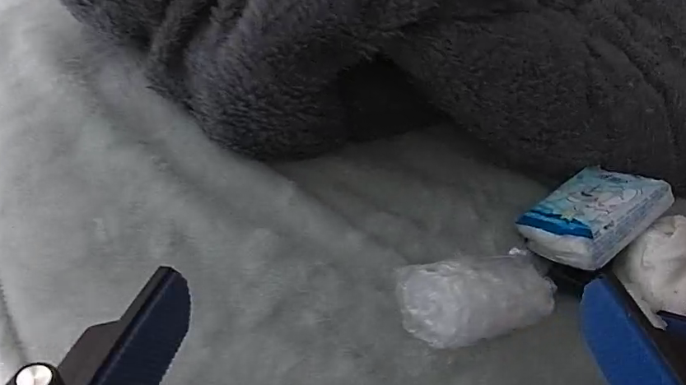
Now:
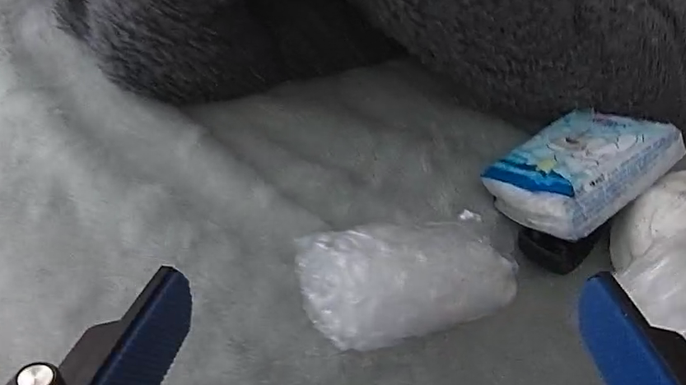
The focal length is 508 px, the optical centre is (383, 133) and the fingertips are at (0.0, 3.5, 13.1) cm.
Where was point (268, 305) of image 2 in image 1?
[374, 321]
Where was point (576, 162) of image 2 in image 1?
[591, 211]
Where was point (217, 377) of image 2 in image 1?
[341, 375]
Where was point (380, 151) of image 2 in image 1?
[436, 202]
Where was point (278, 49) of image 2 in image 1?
[350, 118]
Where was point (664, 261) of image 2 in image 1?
[652, 285]
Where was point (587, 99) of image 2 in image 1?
[595, 159]
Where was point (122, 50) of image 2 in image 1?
[234, 116]
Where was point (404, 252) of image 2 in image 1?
[483, 275]
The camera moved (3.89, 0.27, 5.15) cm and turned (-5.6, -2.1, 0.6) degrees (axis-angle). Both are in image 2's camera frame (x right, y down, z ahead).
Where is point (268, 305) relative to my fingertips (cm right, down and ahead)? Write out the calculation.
In image 1: (374, 321)
Lens distortion: small
With the camera's turn undone = (374, 321) rotated by (5.6, 2.1, -0.6) degrees = (394, 266)
Parallax in x = 394 - 268 = 126 px
Pixels from centre = 394 - 383 = 11 px
Depth = (focal length · move right - pixels from centre · move ahead) / parallax = (508 · 3.89 - 11 · 5.15) / 126 = (1976.12 - 56.65) / 126 = 1919.47 / 126 = 15.2 cm
Right of the camera ≈ -3.7 cm
Down from the camera ≈ 5.5 cm
From the fingertips = (right, down, depth) - fingertips = (-3.7, 5.5, 15.2) - (0.0, 3.5, 13.1) = (-3.7, 2.0, 2.1) cm
Between the fingers? no
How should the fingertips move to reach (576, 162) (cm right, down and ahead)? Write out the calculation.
In image 1: (591, 211)
Lens distortion: too large to triangulate
Estimated depth ≈ 18.1 cm
Right of the camera ≈ 7.2 cm
Down from the camera ≈ 1.1 cm
From the fingertips = (right, down, depth) - fingertips = (7.2, 1.1, 18.1) - (0.0, 3.5, 13.1) = (7.2, -2.4, 5.0) cm
Between the fingers? no
